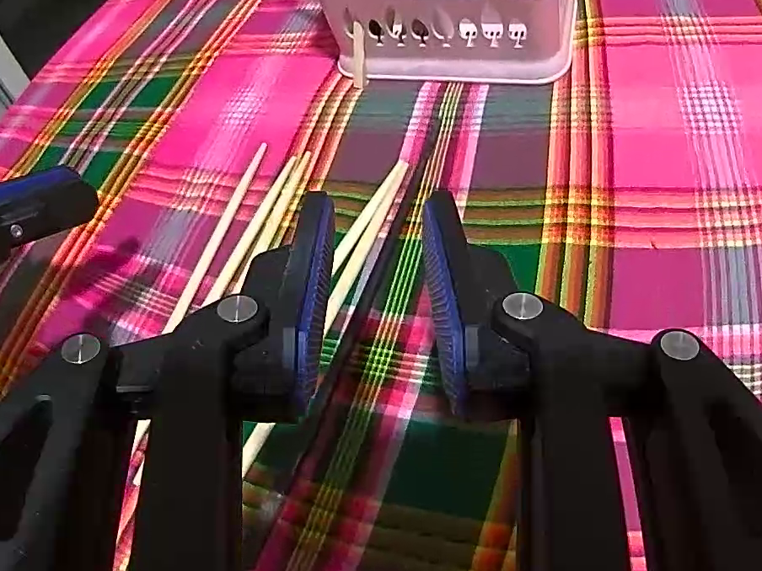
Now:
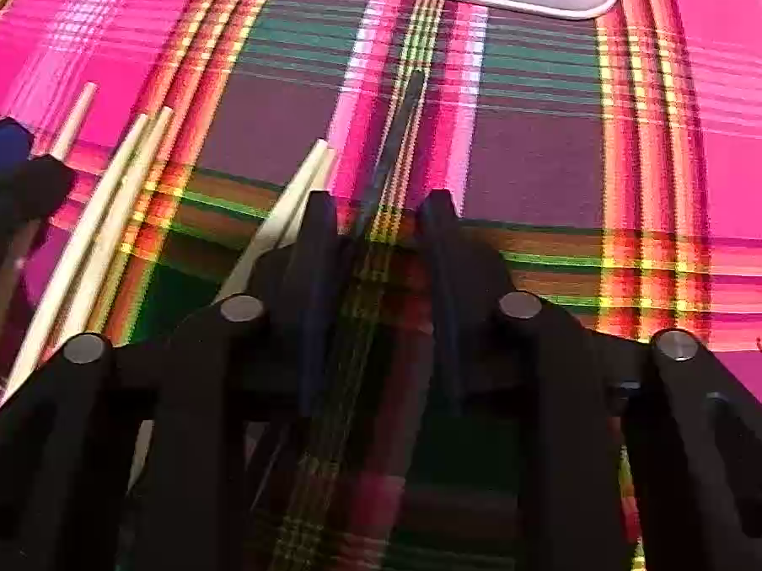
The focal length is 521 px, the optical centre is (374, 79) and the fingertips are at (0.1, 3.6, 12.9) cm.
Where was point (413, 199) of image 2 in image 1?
[444, 184]
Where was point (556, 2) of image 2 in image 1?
[527, 76]
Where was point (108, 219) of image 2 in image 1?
[273, 211]
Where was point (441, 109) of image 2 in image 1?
[459, 139]
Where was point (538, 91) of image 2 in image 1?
[514, 124]
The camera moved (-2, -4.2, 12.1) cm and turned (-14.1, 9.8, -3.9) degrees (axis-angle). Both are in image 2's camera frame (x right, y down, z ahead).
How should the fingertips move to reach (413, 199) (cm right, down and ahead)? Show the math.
Same point in image 1: (444, 184)
Lens distortion: small
With the camera's turn undone = (444, 184) rotated by (14.1, -9.8, 3.9) degrees = (351, 55)
Shift in y = 55 - 199 = -144 px
Pixels from centre = 55 - 79 = -24 px
Depth = (focal length * move down - pixels from centre * move ahead) / shift = (521 * (-4.2) - (-24) * 12.1) / (-144) = (-2188.2 - (-290.4)) / (-144) = -1897.8 / (-144) = 13.2 cm
Right of the camera = (x - centre x) * depth / focal length = (413 - 374) * 13.2 / 521 = 1.0 cm
Down from the camera = (y - centre y) * depth / focal length = (199 - 79) * 13.2 / 521 = 3.0 cm
From the fingertips = (right, down, depth) - fingertips = (1.0, 3.0, 13.2) - (0.1, 3.6, 12.9) = (0.9, -0.6, 0.3) cm
Between the fingers? yes
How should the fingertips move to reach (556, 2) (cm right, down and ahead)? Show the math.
Same point in image 1: (527, 76)
Lens distortion: small
With the camera's turn undone = (527, 76) rotated by (14.1, -9.8, 3.9) degrees = (441, -45)
Shift in x = 441 - 556 = -115 px
Pixels from centre = 441 - 374 = 67 px
Depth = (focal length * move right - pixels from centre * move ahead) / shift = (521 * (-2) - 67 * 12.1) / (-115) = (-1042 - 810.7) / (-115) = -1852.7 / (-115) = 16.1 cm
Right of the camera: about 6.0 cm
Down from the camera: about -2.5 cm
From the fingertips = (right, down, depth) - fingertips = (6.0, -2.5, 16.1) - (0.1, 3.6, 12.9) = (5.9, -6.1, 3.2) cm
Between the fingers? no
